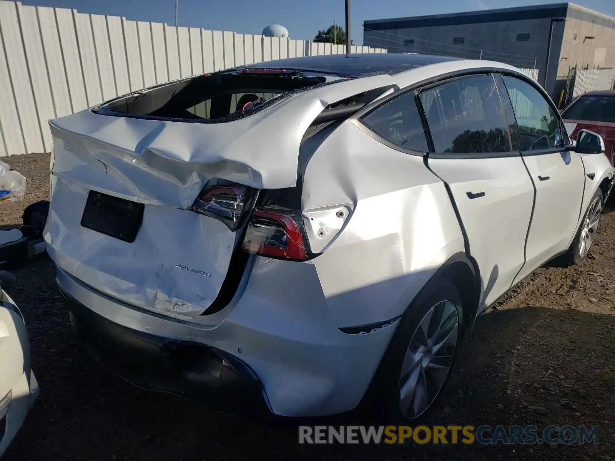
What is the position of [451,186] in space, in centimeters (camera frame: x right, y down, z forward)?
(66, -20, 208)

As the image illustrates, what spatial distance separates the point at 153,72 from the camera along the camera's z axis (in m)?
7.94

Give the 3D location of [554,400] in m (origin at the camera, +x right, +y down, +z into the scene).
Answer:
(1.38, 0.95, 2.53)

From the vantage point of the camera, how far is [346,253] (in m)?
1.63

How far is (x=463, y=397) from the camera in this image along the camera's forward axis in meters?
2.55

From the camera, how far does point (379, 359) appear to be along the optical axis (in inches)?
70.4

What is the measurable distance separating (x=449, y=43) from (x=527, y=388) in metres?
30.9

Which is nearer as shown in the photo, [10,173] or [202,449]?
[202,449]

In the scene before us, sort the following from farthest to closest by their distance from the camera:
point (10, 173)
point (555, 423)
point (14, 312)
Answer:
point (10, 173)
point (555, 423)
point (14, 312)

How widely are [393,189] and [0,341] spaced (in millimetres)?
1597

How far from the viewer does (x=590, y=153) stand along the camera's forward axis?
339 cm

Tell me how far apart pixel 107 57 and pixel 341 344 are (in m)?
7.41

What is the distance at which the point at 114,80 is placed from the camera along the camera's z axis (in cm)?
757

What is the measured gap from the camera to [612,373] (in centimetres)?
276

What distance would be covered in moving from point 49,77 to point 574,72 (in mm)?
24135

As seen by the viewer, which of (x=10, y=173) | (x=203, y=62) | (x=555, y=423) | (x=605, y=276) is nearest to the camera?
(x=555, y=423)

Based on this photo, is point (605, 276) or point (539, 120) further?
point (605, 276)

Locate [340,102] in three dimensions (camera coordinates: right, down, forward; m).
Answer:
(0.14, -0.54, 1.92)

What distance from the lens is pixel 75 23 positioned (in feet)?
22.9

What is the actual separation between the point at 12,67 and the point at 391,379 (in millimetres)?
7117

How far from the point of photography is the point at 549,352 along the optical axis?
296 centimetres

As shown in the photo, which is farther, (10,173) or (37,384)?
(10,173)

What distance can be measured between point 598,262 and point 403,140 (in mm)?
3481
